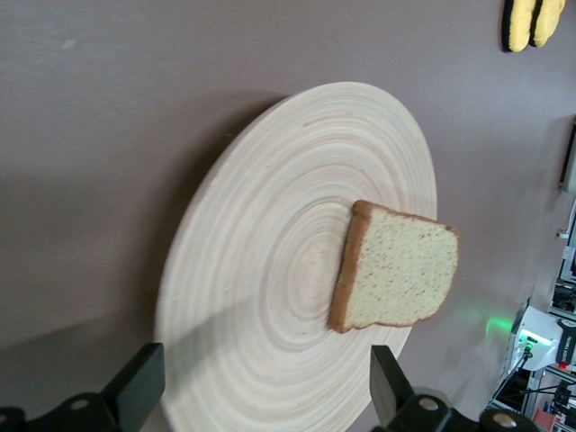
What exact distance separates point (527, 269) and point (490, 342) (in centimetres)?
29.6

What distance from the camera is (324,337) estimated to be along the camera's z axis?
31.2 cm

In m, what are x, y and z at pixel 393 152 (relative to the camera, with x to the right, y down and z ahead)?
(0.089, -0.058, 0.300)

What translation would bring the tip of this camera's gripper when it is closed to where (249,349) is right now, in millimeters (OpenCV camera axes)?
(-18, 29, 80)

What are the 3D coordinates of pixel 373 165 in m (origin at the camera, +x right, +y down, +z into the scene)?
(0.070, -0.046, 0.295)

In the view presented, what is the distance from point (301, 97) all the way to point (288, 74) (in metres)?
0.051

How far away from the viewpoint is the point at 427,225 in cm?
32.8

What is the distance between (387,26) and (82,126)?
264 mm

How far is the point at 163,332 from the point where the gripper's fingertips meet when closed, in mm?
52

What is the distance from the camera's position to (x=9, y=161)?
0.472ft

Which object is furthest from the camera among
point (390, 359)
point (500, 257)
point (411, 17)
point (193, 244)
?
point (500, 257)

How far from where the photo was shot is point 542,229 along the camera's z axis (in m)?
1.062

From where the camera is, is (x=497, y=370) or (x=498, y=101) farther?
(x=497, y=370)

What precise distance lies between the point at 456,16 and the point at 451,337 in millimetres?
514

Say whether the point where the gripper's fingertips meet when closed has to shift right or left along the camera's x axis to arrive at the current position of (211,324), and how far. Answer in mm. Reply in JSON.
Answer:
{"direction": "left", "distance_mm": 36}

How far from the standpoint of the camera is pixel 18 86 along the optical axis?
141 mm

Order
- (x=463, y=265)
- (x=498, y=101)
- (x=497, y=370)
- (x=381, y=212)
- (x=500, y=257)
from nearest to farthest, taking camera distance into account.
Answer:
(x=381, y=212) < (x=498, y=101) < (x=463, y=265) < (x=500, y=257) < (x=497, y=370)

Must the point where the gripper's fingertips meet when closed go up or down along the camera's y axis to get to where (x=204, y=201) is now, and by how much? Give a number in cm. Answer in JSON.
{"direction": "up", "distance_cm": 7.1}

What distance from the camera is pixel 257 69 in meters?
0.220

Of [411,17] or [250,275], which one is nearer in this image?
[250,275]

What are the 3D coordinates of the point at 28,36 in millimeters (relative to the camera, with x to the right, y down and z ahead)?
(-106, -74, 140)

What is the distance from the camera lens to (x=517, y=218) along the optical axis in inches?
31.58

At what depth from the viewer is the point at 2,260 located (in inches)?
5.88

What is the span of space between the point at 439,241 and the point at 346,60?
0.625ft

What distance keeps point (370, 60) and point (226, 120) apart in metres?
0.156

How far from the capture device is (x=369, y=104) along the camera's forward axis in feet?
0.826

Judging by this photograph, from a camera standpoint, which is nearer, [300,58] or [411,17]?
[300,58]
